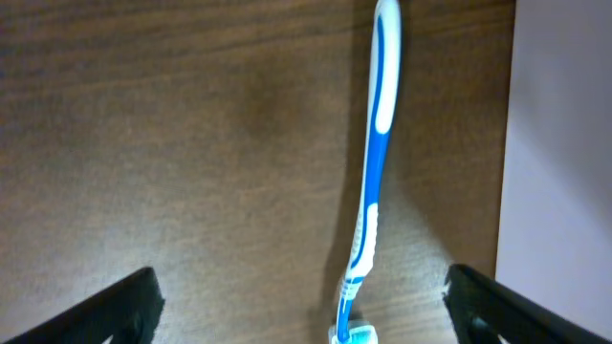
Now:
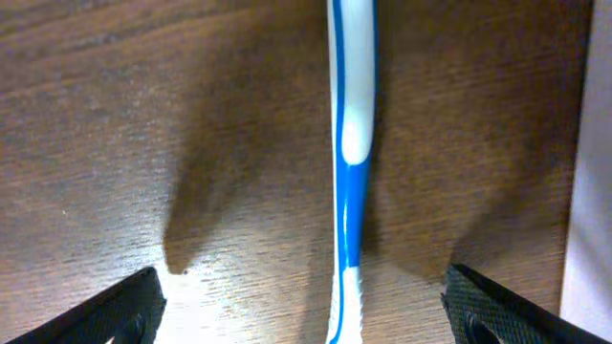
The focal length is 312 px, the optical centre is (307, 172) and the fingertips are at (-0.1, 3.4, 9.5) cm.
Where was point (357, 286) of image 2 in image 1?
[375, 218]
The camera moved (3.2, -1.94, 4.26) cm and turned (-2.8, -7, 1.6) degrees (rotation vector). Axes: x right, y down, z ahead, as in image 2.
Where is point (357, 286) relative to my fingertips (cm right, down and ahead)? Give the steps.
Same point in image 1: (375, 218)
Lens distortion: small
Without the rotation = (375, 218) rotated by (2.8, 7, -1.6) degrees = (417, 201)
Shift in y = 201 − 286 = -85 px
Pixels from centre = 201 − 172 = 29 px
Depth = (focal length × move down − pixels from centre × move ahead) / shift = (312 × (-1.94) − 29 × 4.26) / (-85) = (-605.28 − 123.54) / (-85) = -728.82 / (-85) = 8.6 cm
Right of the camera = (x − centre x) × depth / focal length = (357 − 307) × 8.6 / 312 = 1.4 cm
Down from the camera = (y − centre y) × depth / focal length = (286 − 172) × 8.6 / 312 = 3.1 cm
Offset = (right, down, depth) − fingertips = (1.4, 3.1, 8.6) − (-0.1, 3.4, 9.5) = (1.5, -0.3, -0.9) cm
Between the fingers? yes
